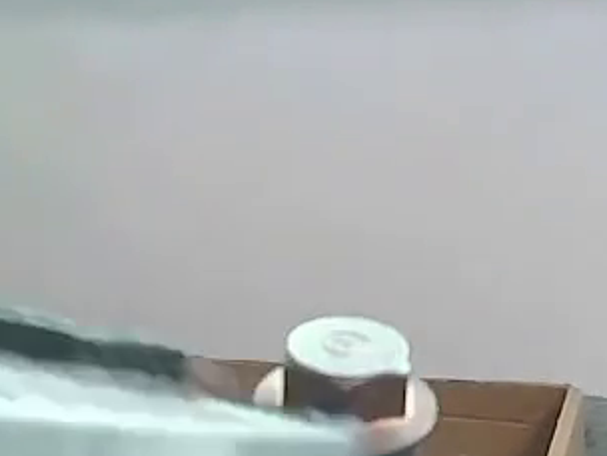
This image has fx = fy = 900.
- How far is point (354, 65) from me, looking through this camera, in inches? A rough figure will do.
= 18
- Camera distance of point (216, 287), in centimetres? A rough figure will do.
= 52
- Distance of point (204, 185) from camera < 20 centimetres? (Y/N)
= N
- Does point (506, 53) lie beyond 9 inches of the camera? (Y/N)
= Y
